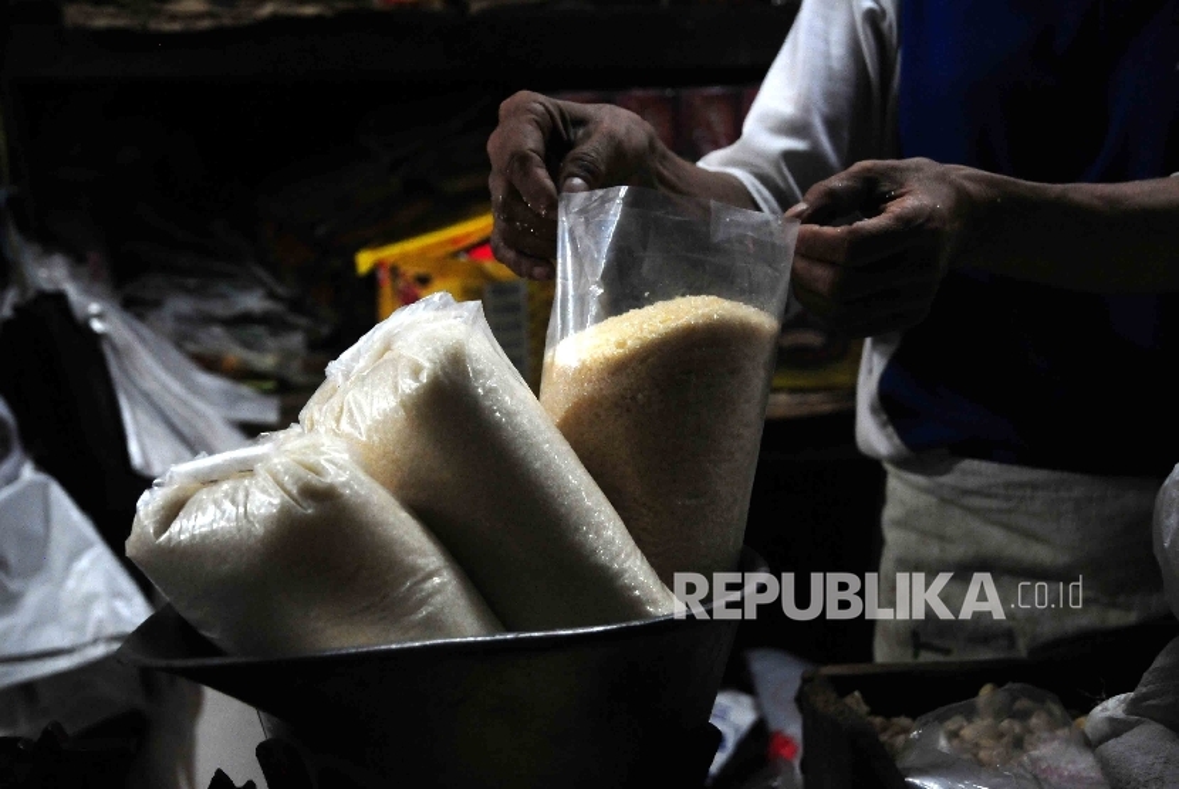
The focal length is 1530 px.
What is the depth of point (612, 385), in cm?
89.0
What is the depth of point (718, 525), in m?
0.91
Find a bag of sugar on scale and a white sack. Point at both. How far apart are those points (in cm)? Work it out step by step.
Bag of sugar on scale: at (668, 362), depth ≈ 88.7 cm
White sack: at (485, 470), depth ≈ 81.5 cm
Difference across the image ≈ 11.7 cm
Depth difference = 88.7 - 81.5 = 7.2 cm
Straight-line distance = sqrt(difference across the image^2 + depth difference^2) = sqrt(11.7^2 + 7.2^2) = 13.7 cm
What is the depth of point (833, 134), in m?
1.22
